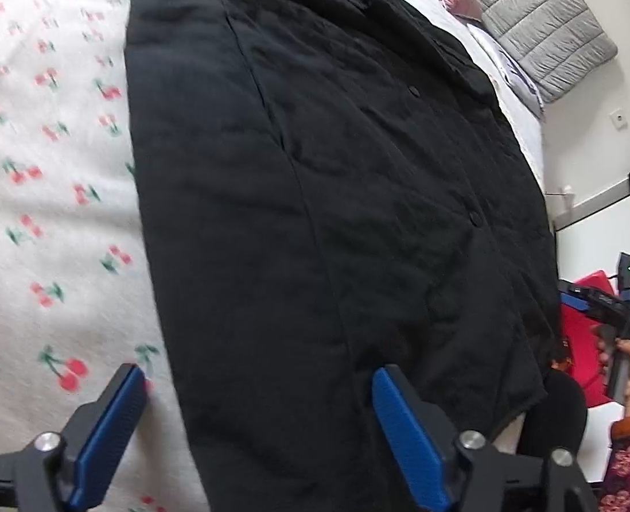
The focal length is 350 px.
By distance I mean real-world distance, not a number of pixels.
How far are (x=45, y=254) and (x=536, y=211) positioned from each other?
56.3cm

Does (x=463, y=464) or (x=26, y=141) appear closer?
(x=463, y=464)

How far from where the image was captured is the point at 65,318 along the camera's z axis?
103 mm

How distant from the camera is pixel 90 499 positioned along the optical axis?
0.051 meters

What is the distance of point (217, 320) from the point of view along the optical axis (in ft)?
0.416

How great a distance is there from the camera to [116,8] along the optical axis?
177 mm

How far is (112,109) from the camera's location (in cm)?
14.7

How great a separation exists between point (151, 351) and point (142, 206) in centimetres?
5.8

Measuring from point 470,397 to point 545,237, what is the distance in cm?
36.7

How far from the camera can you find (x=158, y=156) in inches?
5.45

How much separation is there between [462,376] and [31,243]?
238 mm

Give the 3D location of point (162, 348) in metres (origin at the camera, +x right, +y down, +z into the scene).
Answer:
(-0.058, 0.035, 0.121)

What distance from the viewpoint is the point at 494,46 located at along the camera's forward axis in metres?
0.970

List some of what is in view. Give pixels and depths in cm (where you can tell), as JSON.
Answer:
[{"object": "grey padded headboard", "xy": [535, 4]}, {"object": "big black coat", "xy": [329, 194]}, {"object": "white cherry-print sheet", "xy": [3, 158], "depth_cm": 10.4}]

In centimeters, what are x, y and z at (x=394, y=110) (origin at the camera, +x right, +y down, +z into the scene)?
(7.7, -13.4, 30.0)

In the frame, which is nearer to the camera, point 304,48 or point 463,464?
point 463,464

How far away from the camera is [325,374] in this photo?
142 millimetres

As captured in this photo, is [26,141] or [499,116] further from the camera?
[499,116]
